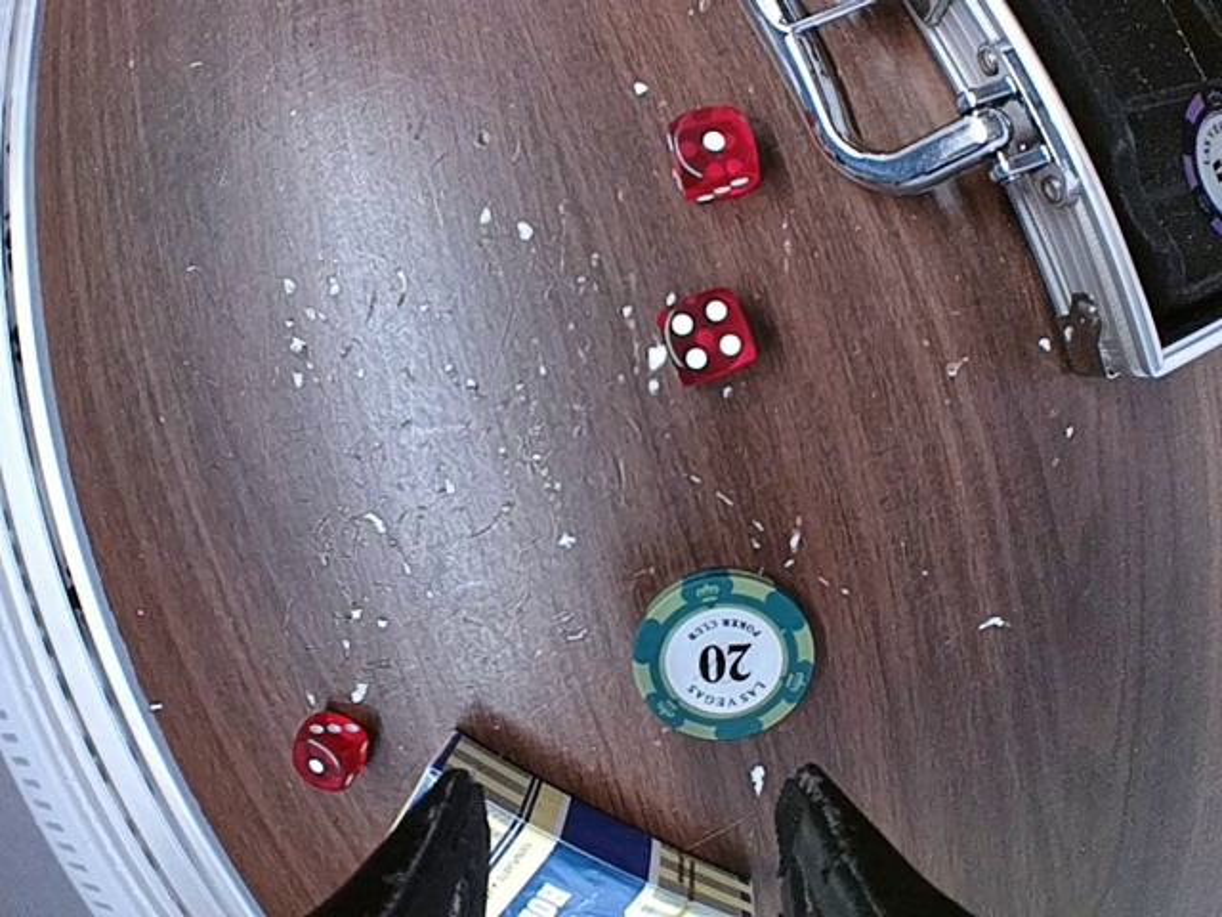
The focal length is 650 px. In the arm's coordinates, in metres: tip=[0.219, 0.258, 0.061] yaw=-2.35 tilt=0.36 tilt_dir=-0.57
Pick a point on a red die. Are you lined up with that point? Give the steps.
Red die: pixel (715, 151)
Spot straight below the gripper: (646, 688)
Offset right in the picture ≈ 0.016 m
Offset up in the picture ≈ 0.111 m
Picture right, in the arm's axes = (cos(yaw), sin(yaw)) = (cos(-2.35), sin(-2.35)) = (-0.703, -0.711)
Picture up, in the arm's axes = (-sin(yaw), cos(yaw)) = (0.711, -0.703)
Move = offset right × picture right + offset up × picture up = 0.016 × (-0.703, -0.711) + 0.111 × (0.711, -0.703) = (0.068, -0.089) m
Goal = tip + move = (0.219, 0.258) + (0.068, -0.089) = (0.287, 0.169) m
Length of the move = √(0.068² + (-0.089)²) = 0.112 m
Lined up (within 0.02 m)? 0.112 ≥ 0.02, so no
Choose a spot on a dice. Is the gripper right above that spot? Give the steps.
Dice: pixel (333, 744)
Spot straight below the gripper: (646, 688)
Offset right in the picture ≈ -0.079 m
Offset up in the picture ≈ -0.020 m
Picture right, in the arm's axes = (cos(yaw), sin(yaw)) = (cos(-2.35), sin(-2.35)) = (-0.703, -0.711)
Picture up, in the arm's axes = (-sin(yaw), cos(yaw)) = (0.711, -0.703)
Move = offset right × picture right + offset up × picture up = -0.079 × (-0.703, -0.711) + (-0.020) × (0.711, -0.703) = (0.041, 0.070) m
Goal = tip + move = (0.219, 0.258) + (0.041, 0.070) = (0.260, 0.328) m
Length of the move = √(0.041² + 0.070²) = 0.081 m
Lined up (within 0.02 m)? 0.081 ≥ 0.02, so no
